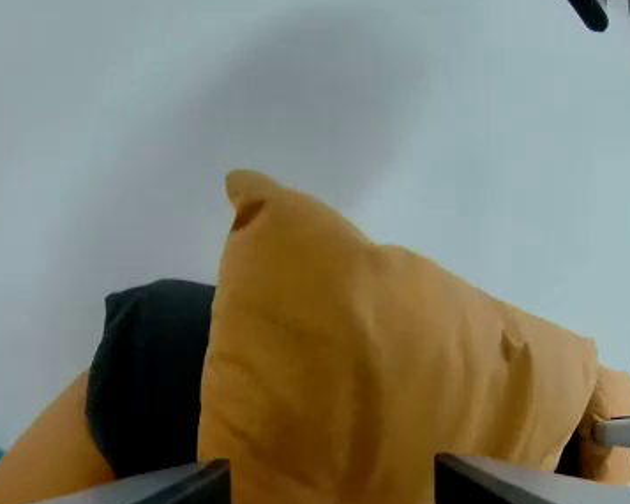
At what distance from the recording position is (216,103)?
0.973 feet

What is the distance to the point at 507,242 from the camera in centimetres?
41.2

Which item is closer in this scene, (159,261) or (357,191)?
(159,261)

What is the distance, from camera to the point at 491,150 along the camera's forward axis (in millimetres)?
389

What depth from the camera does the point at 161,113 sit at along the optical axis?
283 mm

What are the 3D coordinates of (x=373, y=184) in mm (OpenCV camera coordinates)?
(73, -89, 346)

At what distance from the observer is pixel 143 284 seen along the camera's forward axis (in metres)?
0.29

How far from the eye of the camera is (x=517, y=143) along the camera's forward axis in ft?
1.32

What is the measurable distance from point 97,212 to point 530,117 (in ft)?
2.21

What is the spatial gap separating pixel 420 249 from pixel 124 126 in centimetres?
40.0

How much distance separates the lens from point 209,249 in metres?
0.30

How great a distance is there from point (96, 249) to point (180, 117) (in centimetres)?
17.5

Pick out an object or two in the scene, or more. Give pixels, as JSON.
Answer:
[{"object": "cushion", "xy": [360, 388]}]

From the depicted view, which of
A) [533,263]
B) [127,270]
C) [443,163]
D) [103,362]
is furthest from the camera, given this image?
[533,263]

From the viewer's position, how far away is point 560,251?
0.46 meters

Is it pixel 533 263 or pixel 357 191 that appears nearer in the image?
pixel 357 191

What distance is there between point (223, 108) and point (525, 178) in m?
0.48

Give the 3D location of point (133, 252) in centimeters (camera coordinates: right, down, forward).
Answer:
(-20.7, -0.9, 28.3)
